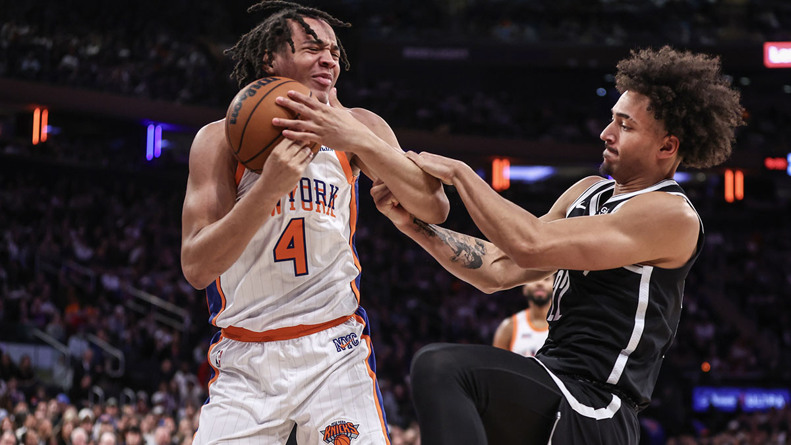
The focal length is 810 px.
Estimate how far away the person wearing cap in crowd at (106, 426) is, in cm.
895.3
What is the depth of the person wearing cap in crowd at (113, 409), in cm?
1017.2
